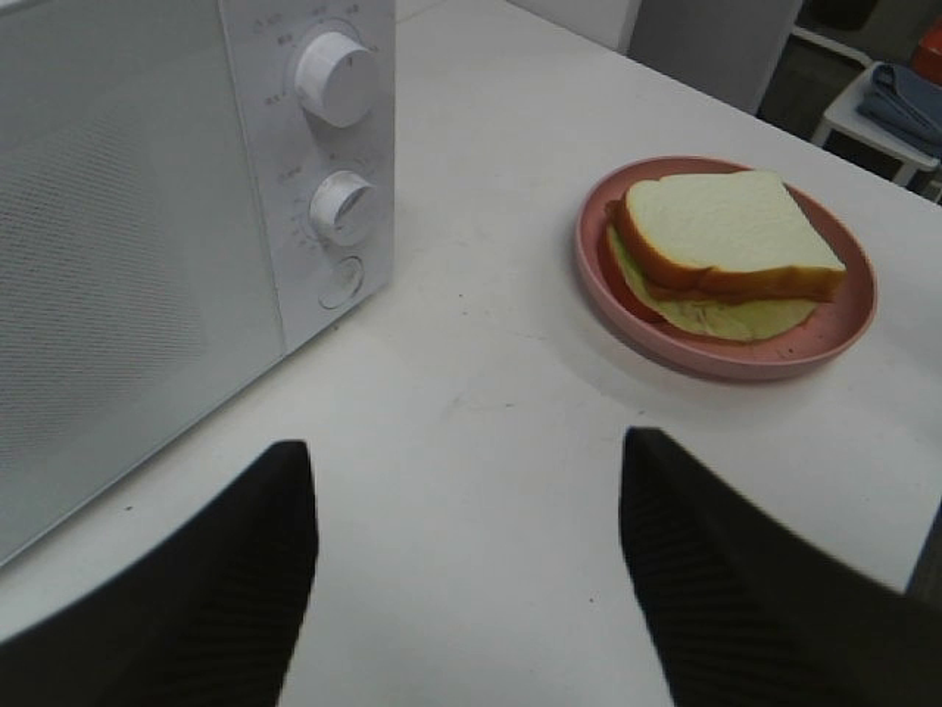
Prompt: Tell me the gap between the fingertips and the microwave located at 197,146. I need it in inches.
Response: about 8.9in

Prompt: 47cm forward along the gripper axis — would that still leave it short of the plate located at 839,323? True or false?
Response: false

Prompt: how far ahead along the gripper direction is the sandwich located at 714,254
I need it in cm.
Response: about 32.8cm

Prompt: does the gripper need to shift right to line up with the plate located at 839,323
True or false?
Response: true

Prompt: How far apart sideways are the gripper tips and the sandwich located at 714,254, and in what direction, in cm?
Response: right: 15.6cm

